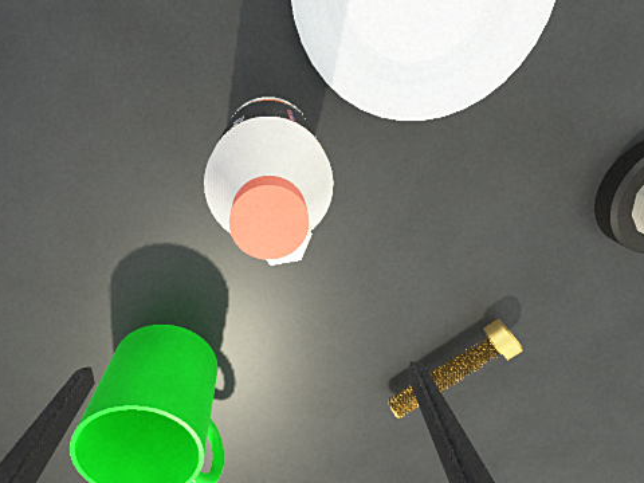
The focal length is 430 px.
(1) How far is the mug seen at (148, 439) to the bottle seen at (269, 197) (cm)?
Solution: Around 28.8 cm, point to point.
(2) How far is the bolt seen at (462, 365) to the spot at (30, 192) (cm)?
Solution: Around 36.5 cm, point to point.
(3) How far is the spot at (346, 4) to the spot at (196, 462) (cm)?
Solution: Around 32.5 cm, point to point.
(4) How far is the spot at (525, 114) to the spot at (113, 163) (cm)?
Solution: Around 29.0 cm, point to point.
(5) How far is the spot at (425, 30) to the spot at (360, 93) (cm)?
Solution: Around 5.7 cm, point to point.
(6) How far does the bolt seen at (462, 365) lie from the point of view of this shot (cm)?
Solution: The bolt seen at (462, 365) sits about 37.4 cm away.
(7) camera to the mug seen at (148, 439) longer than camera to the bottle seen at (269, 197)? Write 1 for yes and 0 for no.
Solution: 1
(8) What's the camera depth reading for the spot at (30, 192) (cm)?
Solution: Depth: 29.0 cm.
